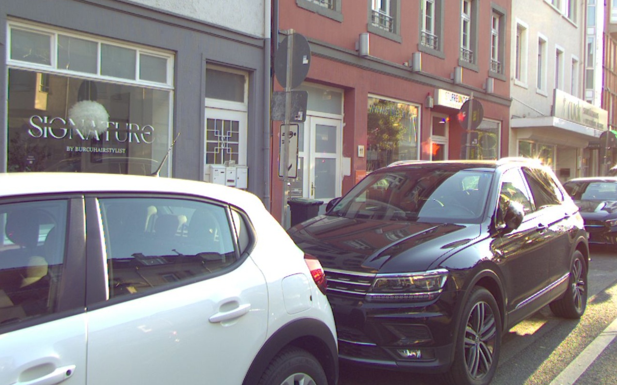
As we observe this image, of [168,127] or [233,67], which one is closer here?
[168,127]

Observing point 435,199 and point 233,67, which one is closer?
point 435,199

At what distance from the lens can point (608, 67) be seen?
28.9 m

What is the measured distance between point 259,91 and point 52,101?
5.26 meters

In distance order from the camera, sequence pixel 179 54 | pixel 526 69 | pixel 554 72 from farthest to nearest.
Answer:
pixel 554 72 → pixel 526 69 → pixel 179 54

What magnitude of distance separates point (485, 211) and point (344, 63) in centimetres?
661

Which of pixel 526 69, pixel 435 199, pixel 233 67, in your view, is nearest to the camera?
pixel 435 199

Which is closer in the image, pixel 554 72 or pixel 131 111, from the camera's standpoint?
pixel 131 111

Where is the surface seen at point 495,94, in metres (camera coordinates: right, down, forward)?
(5.67, -2.94, 16.52)

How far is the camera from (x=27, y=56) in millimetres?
5510

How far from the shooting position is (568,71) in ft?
75.9

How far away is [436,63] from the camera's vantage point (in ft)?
44.1

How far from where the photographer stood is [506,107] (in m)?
17.5

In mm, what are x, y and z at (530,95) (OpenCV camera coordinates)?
(7748, -3348, 19205)

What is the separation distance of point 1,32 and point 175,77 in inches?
97.8

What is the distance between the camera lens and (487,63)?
16036 millimetres

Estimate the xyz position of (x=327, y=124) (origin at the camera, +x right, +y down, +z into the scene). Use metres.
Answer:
(0.37, -1.36, 10.55)

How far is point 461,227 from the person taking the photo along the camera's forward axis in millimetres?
4066

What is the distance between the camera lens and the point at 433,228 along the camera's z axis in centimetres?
397

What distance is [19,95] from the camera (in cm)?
1016

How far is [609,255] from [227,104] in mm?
7481

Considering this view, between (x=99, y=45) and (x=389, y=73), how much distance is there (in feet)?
23.5

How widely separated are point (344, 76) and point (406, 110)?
3494 millimetres
